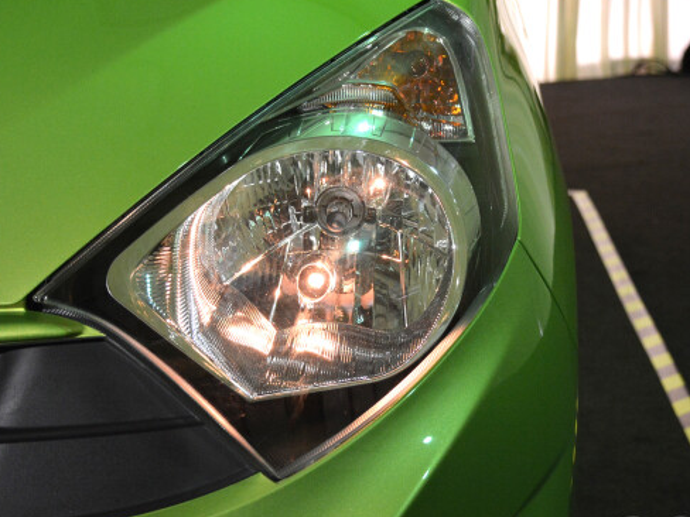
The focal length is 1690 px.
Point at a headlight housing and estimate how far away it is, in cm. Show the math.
Pixel: (316, 242)
Edge pixels: (167, 373), (494, 85)
Size in pixels = sqrt((494 - 167)^2 + (373 - 85)^2) = 436 px
Physical size: about 39.8 cm
Distance = focal length * physical size / size in pixels = 1690 * 39.8 / 436 = 154.3 cm
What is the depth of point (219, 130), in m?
1.536
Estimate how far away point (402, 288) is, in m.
1.545
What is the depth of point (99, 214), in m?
1.498
